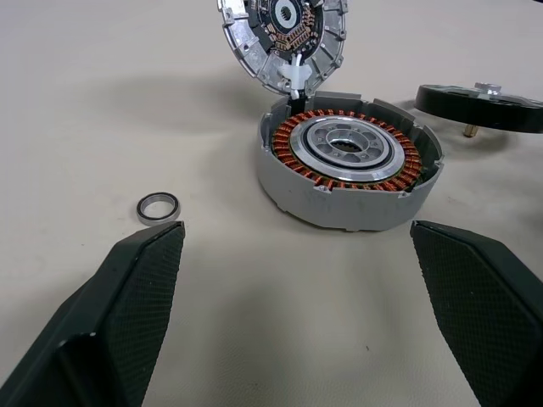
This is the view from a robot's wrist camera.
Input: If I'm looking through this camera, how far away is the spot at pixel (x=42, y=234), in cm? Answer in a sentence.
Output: The spot at pixel (x=42, y=234) has a depth from the camera of 14.1 cm.
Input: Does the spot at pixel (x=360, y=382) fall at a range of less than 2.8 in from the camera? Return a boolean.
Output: False
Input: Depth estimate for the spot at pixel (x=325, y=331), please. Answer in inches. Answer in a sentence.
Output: The camera is separated from the spot at pixel (x=325, y=331) by 4.6 in.
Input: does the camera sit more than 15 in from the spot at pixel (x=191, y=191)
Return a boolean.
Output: False
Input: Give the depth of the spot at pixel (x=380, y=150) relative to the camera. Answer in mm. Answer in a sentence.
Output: The spot at pixel (x=380, y=150) appears at a camera distance of 167 mm.
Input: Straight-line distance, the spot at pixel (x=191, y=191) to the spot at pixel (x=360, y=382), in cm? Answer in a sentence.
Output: In the real scene, the spot at pixel (x=191, y=191) and the spot at pixel (x=360, y=382) are separated by 11.2 cm, point to point.
